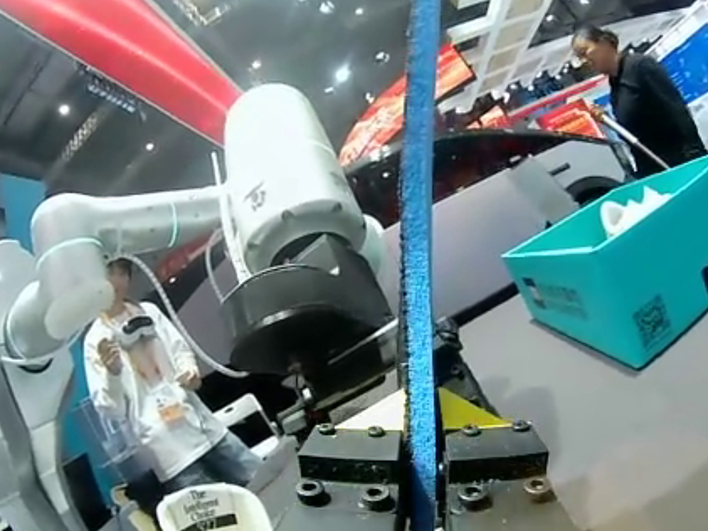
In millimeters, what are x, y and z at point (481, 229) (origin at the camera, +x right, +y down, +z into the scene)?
(917, -264, 2446)

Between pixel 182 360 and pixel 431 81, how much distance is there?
1600 millimetres

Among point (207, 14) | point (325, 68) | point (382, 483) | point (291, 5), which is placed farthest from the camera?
point (325, 68)

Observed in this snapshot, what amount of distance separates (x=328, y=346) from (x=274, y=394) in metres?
2.618

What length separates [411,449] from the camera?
8.3cm

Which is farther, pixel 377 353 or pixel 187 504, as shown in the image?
pixel 377 353

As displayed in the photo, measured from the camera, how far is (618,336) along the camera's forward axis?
11.35 inches

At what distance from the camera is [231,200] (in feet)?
0.898

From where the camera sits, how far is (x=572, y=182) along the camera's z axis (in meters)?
2.303

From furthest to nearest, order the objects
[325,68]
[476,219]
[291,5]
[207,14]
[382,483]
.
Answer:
1. [325,68]
2. [291,5]
3. [207,14]
4. [476,219]
5. [382,483]

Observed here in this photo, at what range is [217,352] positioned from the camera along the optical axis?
2.774 meters

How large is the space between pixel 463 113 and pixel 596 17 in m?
4.065

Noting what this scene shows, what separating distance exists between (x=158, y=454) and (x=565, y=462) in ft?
4.944

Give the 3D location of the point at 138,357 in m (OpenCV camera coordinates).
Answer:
(-0.933, 0.377, 1.283)

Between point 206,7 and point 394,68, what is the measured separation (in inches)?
150.55

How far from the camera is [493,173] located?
8.174ft

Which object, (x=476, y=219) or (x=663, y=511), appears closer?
(x=663, y=511)

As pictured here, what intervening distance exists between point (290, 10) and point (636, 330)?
6290 mm

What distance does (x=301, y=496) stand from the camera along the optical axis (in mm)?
67

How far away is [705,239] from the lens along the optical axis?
0.242 meters

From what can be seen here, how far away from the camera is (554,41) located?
19.200 feet

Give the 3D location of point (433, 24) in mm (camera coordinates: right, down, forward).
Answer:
(19, -66, 80)
